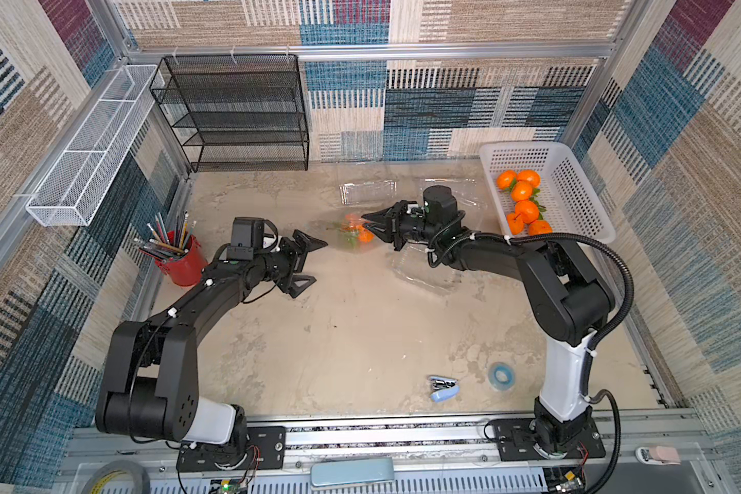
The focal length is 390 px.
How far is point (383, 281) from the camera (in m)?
0.97
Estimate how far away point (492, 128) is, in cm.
118.7
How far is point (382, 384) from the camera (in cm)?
82.6
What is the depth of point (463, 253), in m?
0.72
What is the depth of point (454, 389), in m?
0.80
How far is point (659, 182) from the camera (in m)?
0.85
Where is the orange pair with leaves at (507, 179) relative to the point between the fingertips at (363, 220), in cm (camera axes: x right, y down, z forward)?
41.3, -10.8, 19.2
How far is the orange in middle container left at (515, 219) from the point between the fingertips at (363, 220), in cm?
41.8
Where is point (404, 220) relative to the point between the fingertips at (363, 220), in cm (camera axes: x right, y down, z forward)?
9.0, -0.3, -6.6
